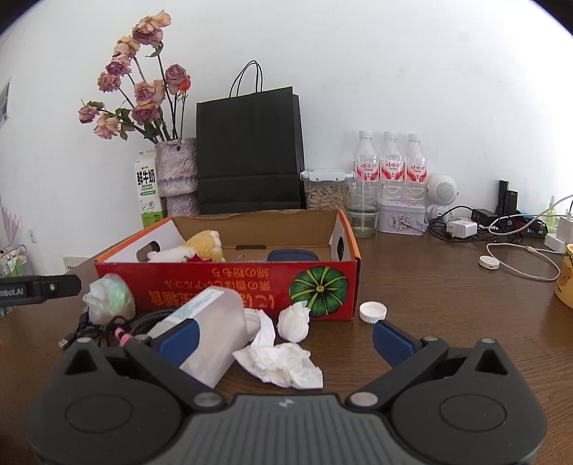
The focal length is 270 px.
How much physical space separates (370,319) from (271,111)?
48.3 cm

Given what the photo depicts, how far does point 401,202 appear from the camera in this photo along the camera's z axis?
554 mm

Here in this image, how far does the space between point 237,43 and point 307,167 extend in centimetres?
42.9

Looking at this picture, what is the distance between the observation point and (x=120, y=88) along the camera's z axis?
0.656 meters

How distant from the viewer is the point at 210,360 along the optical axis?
0.605ft

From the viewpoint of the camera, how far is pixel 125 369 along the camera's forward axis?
72 millimetres

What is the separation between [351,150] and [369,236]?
0.817ft

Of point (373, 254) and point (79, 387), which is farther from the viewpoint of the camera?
point (373, 254)

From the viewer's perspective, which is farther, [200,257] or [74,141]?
[74,141]

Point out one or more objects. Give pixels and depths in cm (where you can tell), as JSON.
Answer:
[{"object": "yellow mug", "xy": [565, 279]}, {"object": "red cardboard box", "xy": [256, 288], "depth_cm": 27.0}, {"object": "crumpled plastic bag", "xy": [109, 298], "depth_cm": 24.8}]

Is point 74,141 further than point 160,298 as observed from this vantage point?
Yes

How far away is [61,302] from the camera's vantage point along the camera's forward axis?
1.071ft

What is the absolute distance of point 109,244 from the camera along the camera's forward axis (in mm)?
913

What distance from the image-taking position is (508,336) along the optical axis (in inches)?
8.26

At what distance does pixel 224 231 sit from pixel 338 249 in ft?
0.729

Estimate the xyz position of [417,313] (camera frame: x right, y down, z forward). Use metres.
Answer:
(0.150, 0.064, 0.278)

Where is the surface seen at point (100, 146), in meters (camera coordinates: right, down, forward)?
(-0.704, -0.423, 0.757)

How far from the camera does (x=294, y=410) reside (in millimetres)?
52
